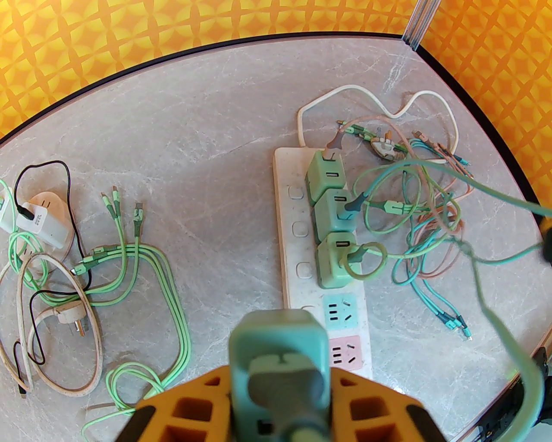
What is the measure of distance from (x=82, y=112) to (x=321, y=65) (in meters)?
0.41

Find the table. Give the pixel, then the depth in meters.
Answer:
[194, 152], 0.344 meters

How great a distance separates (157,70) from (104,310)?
15.08 inches

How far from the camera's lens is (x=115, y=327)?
261mm

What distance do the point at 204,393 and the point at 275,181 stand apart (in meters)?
0.28

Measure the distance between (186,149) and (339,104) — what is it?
23.3cm

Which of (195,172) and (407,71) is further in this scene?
(407,71)

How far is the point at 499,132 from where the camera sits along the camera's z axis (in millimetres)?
452

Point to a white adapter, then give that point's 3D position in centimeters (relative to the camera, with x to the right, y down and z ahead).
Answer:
(43,222), at (-22.8, -0.9, 21.4)

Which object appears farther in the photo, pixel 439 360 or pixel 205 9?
pixel 205 9

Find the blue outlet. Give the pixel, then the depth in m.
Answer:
[341, 314], 0.262 m

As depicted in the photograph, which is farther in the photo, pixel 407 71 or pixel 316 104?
pixel 407 71

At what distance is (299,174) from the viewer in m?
0.32

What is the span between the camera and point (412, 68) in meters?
0.47

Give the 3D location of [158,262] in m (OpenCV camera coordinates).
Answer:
(-0.122, 0.033, 0.289)

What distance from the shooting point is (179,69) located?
1.324 feet

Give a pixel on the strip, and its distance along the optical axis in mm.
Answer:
(286,216), 297 mm

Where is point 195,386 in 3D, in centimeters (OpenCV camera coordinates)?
(-2.3, 4.5, 7.2)

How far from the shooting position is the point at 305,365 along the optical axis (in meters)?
0.07

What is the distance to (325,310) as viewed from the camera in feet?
0.86

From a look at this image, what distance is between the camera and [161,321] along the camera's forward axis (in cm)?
27.0
